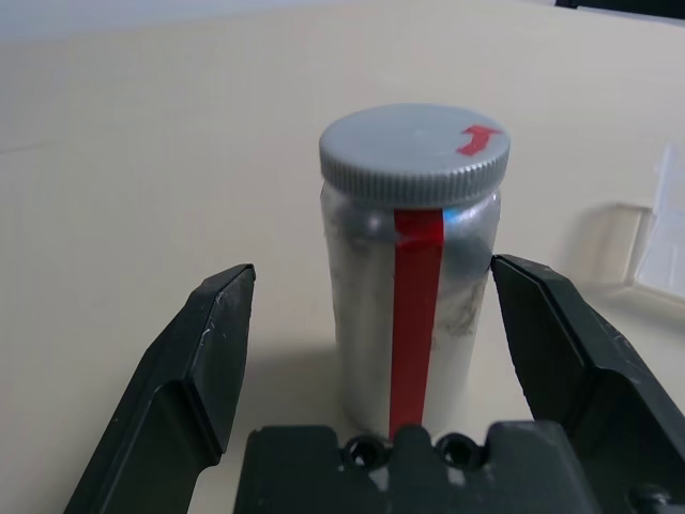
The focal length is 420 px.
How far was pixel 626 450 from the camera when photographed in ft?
0.238

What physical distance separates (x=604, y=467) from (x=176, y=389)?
8.1 cm

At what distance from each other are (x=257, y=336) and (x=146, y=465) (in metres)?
0.133

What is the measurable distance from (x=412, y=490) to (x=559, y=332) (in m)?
0.051

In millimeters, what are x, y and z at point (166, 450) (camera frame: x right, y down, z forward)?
(-33, 35, 77)

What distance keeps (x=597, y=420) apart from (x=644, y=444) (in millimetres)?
10

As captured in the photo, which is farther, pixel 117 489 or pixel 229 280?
pixel 229 280

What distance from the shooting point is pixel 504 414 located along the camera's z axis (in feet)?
0.556

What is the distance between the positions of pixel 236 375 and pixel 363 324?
0.126ft

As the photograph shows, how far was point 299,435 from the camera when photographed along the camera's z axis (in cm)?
6.4

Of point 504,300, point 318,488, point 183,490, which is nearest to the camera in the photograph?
point 318,488

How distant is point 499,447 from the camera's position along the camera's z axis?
0.203ft

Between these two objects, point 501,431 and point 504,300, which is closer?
point 501,431

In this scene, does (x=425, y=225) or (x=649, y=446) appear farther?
(x=425, y=225)

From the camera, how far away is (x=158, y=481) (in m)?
0.074

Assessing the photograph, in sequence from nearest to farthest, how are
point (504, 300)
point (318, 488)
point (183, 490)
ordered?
point (318, 488)
point (183, 490)
point (504, 300)

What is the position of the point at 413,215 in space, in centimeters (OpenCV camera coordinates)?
(1.6, -1.0, 9.9)

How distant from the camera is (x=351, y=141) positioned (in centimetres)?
10.2

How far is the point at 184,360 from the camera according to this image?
0.270 ft

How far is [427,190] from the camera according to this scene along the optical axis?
0.095 meters

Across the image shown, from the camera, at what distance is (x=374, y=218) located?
0.101 metres

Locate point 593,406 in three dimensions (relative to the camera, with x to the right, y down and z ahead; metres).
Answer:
(0.047, 0.028, 0.080)
